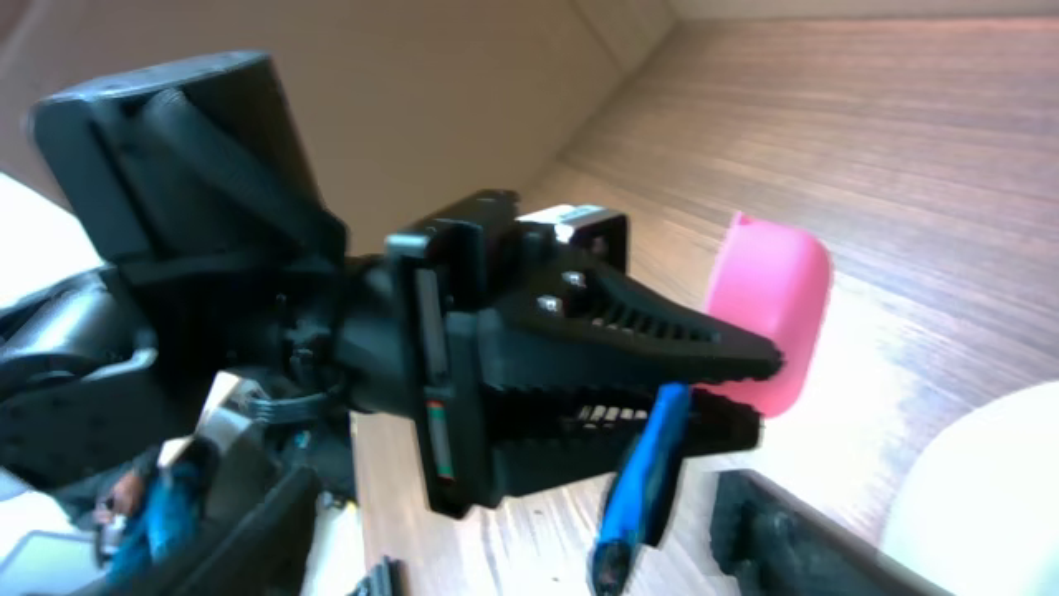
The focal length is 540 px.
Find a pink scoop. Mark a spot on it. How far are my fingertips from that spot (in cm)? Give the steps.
Where the fingertips would meet: at (522, 494), depth ≈ 9.5 cm
Pink scoop: at (770, 278), depth ≈ 16.5 cm
Forward = object depth - fingertip depth = 16.5 - 9.5 = 7.0 cm
Right of the fingertips ≈ 7.6 cm
Down from the fingertips ≈ -4.0 cm
Distance = √(forward² + right² + down²) = √(7.0² + 7.6² + (-4.0)²) = 11.1 cm
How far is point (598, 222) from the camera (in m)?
0.228
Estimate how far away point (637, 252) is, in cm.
58.0
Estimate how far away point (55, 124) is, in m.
0.155
